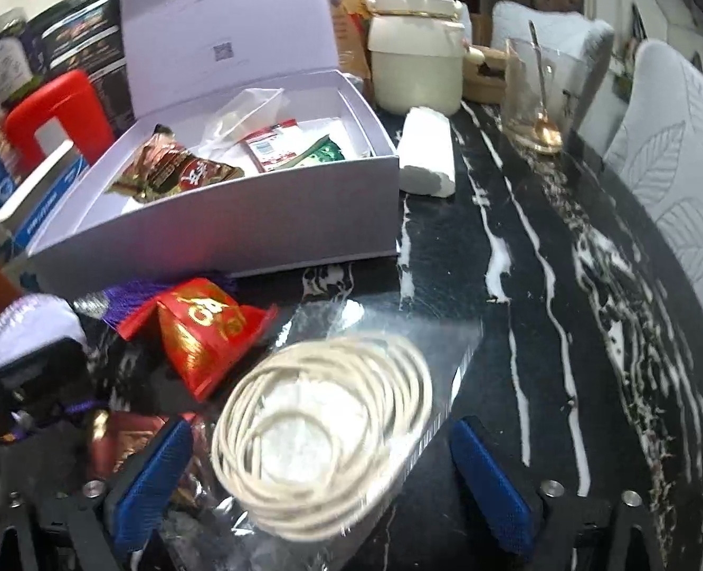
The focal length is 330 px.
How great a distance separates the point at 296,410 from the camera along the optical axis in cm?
11.5

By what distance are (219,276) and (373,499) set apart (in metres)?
0.130

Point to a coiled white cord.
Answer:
(325, 435)

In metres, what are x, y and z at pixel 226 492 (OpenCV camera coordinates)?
(-0.047, 0.078, 0.099)

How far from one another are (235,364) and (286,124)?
246 mm

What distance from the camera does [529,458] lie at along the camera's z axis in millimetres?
102

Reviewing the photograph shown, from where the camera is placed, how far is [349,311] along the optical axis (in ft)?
0.500

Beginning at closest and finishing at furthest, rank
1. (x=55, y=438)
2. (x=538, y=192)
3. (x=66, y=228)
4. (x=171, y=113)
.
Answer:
(x=55, y=438)
(x=66, y=228)
(x=538, y=192)
(x=171, y=113)

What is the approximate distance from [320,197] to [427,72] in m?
0.220

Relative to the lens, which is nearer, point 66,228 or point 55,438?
point 55,438

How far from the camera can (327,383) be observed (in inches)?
4.87

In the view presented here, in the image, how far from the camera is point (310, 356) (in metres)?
0.131

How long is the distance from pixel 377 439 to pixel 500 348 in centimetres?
7.0

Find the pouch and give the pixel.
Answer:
[29, 324]

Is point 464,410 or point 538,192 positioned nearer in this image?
point 464,410

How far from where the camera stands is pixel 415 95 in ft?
0.913

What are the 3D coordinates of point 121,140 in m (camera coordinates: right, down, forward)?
(-0.216, -0.151, 0.234)

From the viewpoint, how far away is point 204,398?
0.378 feet

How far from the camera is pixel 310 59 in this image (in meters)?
0.267

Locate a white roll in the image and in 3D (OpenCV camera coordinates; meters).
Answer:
(428, 152), at (0.055, -0.095, 0.214)
